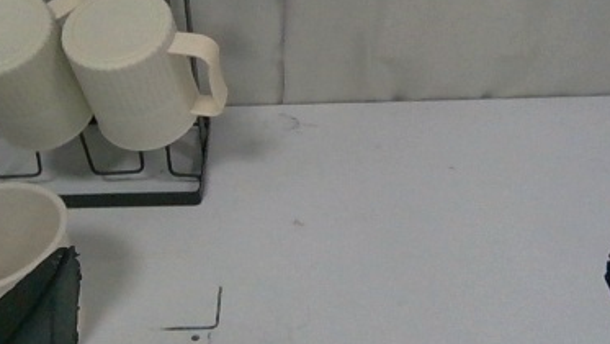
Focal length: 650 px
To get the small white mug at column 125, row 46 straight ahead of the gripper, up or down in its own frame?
down
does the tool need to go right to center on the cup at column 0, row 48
No.
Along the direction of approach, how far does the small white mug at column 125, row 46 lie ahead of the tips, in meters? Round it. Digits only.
0.31
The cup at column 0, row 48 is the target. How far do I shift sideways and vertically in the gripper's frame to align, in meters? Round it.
0.18 left, 0.11 down
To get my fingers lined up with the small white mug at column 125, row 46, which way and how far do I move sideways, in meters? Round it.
0.10 left
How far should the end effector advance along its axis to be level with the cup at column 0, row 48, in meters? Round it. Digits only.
0.31
